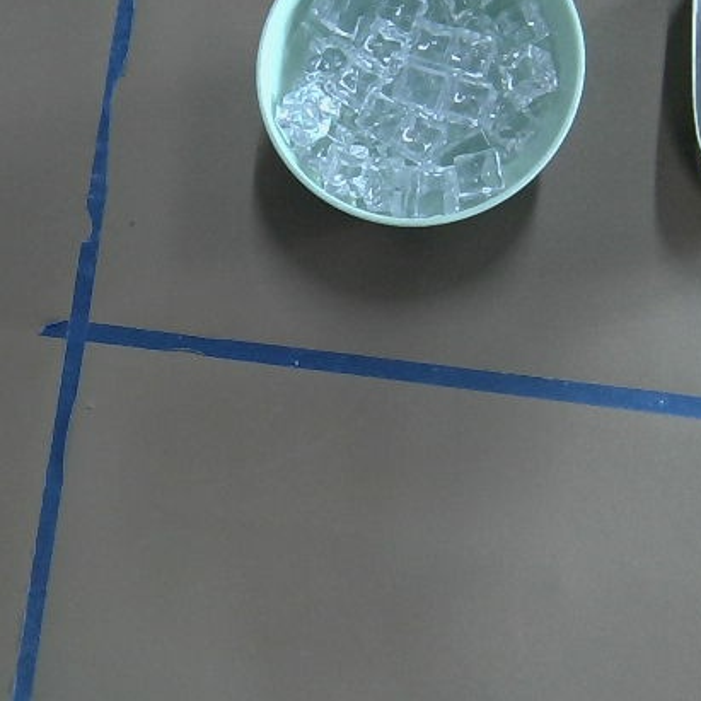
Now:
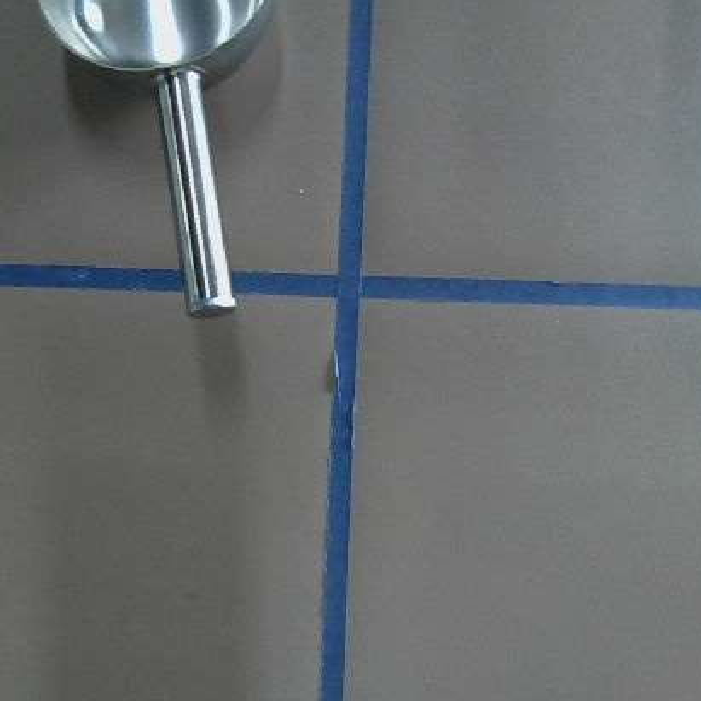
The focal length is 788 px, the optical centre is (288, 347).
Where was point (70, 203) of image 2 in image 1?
[654, 330]
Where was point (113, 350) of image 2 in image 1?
[689, 477]
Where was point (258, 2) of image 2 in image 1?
out of view
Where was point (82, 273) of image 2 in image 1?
[662, 399]
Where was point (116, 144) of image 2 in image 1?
out of view
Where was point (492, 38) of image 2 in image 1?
out of view
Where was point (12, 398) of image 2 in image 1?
[582, 513]
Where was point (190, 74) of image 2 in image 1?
out of view
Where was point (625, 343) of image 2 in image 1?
out of view
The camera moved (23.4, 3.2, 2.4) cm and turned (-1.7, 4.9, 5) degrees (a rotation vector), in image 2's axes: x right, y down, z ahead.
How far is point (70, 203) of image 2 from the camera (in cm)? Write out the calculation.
Match in image 1: (654, 330)
Lens distortion: small
With the camera's turn undone = (654, 330) rotated by (1.7, -4.9, -5) degrees = (572, 280)
Parallax in x = 572 − 70 = 502 px
Pixels from centre = 572 − 288 = 284 px
Depth = (focal length × move right − pixels from centre × move ahead) / parallax = (788 × 23.4 − 284 × 2.4) / 502 = (18439.2 − 681.6) / 502 = 17757.6 / 502 = 35.4 cm
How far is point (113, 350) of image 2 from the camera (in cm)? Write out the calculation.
Match in image 1: (689, 477)
Lens distortion: small
With the camera's turn undone = (689, 477) rotated by (1.7, -4.9, -5) degrees = (615, 418)
Parallax in x = 615 − 113 = 502 px
Pixels from centre = 615 − 288 = 327 px
Depth = (focal length × move right − pixels from centre × move ahead) / parallax = (788 × 23.4 − 327 × 2.4) / 502 = (18439.2 − 784.8) / 502 = 17654.4 / 502 = 35.2 cm
